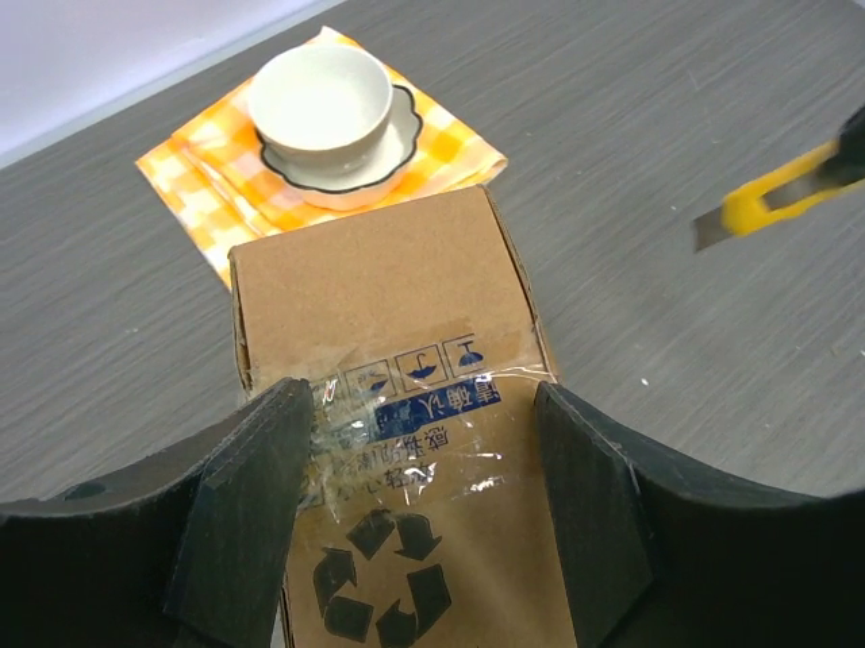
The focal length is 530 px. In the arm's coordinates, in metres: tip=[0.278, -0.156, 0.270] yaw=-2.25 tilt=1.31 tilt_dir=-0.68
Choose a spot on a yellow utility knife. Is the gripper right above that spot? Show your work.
Yellow utility knife: pixel (827, 172)
Spot straight below the gripper: (422, 396)
Offset right in the image ≈ 0.170 m
Offset up in the image ≈ 0.104 m
Image right, in the arm's axes = (cos(yaw), sin(yaw)) = (cos(-2.25), sin(-2.25)) = (-0.628, -0.778)
Image up, in the arm's axes = (-sin(yaw), cos(yaw)) = (0.778, -0.628)
Move = offset right × image right + offset up × image up = 0.170 × (-0.628, -0.778) + 0.104 × (0.778, -0.628) = (-0.026, -0.198) m
Goal = tip + move = (0.278, -0.156) + (-0.026, -0.198) = (0.252, -0.354) m
Distance to move = √((-0.026)² + (-0.198)²) = 0.200 m
Lined up (within 0.02 m)? 0.200 ≥ 0.02, so no
